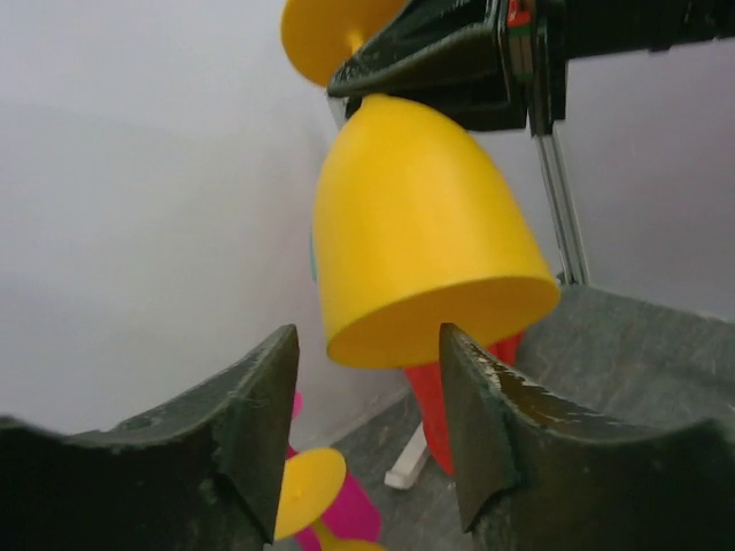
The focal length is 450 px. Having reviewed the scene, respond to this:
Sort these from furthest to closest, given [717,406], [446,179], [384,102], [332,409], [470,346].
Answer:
[332,409] > [717,406] > [384,102] > [446,179] > [470,346]

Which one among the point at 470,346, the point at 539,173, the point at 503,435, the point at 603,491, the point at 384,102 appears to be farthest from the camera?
the point at 539,173

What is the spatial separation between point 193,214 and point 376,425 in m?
0.44

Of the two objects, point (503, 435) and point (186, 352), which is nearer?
point (503, 435)

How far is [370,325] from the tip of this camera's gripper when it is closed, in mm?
12

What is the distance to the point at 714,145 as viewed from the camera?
601 millimetres

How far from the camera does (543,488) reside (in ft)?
0.20

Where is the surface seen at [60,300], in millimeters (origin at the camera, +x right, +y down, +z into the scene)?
(-390, 32, 551)

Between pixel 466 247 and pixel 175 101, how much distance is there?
0.54 m

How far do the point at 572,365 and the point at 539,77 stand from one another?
2.020 ft

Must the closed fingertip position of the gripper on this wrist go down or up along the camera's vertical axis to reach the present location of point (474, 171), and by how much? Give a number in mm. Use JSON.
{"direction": "up", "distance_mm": 57}

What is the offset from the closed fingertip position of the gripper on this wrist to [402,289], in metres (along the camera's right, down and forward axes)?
(0.011, -0.015, -0.011)

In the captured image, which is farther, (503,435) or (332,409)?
(332,409)

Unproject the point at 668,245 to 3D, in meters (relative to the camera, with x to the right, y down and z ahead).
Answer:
(0.482, -0.049, 0.726)

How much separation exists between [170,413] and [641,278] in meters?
0.89

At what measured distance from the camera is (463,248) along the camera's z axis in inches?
5.61

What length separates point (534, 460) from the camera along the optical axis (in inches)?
2.53

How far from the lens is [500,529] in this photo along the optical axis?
0.272 feet

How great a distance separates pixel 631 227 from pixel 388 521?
61.9cm

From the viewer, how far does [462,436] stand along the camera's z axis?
4.52 inches

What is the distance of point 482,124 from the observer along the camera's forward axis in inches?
8.03

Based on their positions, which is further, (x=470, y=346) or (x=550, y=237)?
(x=550, y=237)

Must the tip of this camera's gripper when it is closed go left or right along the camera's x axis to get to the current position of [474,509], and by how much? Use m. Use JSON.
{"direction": "right", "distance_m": 0.026}

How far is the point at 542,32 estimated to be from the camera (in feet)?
0.53

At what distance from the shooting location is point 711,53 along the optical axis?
0.56 m

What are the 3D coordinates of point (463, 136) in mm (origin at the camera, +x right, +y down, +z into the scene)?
(36, -56, 179)

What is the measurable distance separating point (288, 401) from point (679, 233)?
2.525 ft
